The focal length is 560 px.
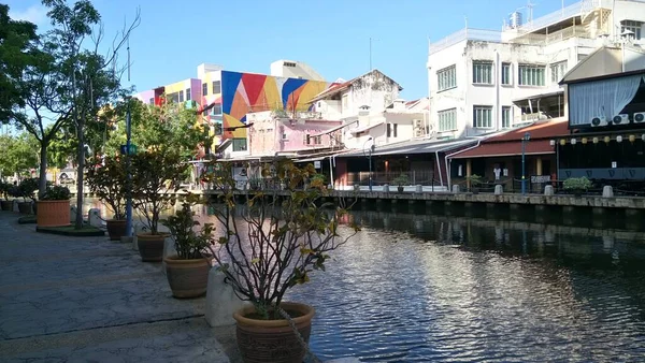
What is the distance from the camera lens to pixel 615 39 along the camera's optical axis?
121 feet

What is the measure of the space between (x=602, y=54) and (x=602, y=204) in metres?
14.2

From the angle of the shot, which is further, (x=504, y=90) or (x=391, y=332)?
(x=504, y=90)

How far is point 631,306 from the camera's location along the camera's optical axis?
8.94 m

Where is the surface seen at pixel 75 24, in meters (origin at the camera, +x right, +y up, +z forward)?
(-6.92, 4.42, 15.65)

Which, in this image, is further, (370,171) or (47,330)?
(370,171)

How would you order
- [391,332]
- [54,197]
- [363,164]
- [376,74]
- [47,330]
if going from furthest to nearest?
[376,74] → [363,164] → [54,197] → [391,332] → [47,330]

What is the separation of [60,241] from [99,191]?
1643 millimetres

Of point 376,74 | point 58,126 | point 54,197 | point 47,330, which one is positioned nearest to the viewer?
point 47,330

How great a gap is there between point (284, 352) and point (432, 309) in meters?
4.93

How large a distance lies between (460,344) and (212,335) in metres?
3.26

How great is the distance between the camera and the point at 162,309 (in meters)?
6.51

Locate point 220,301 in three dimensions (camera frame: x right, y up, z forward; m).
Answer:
(-1.06, -1.25, 5.81)

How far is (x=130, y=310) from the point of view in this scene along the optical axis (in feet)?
21.4

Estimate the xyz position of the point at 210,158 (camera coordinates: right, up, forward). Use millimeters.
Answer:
(-1356, 279, 6734)

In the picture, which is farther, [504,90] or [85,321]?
[504,90]

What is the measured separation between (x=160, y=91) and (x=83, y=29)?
5829cm

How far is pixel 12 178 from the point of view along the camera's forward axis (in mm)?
78000

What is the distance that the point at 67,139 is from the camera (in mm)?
22078

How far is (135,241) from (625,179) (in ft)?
73.5

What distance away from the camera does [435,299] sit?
31.3 ft

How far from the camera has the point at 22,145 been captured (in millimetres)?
59094

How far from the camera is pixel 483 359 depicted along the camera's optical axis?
6.55m
